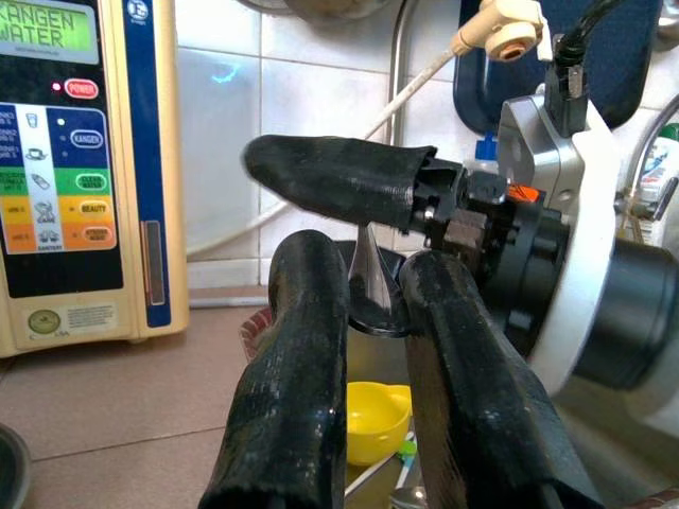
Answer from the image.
Answer this for the image: the spot at pixel (646, 27) closer to the camera than the spot at pixel (451, 189)? True or false?
false

Estimate depth: the spot at pixel (274, 388). Use a full sentence.
The z-distance from the camera to the spot at pixel (274, 388) is 6.0 centimeters.

Ranking the spot at pixel (57, 270) and the spot at pixel (367, 441) by distance from the camera, which comes out farther? Use a full sentence.
Checking the spot at pixel (57, 270) against the spot at pixel (367, 441), the farther from the camera turns out to be the spot at pixel (367, 441).

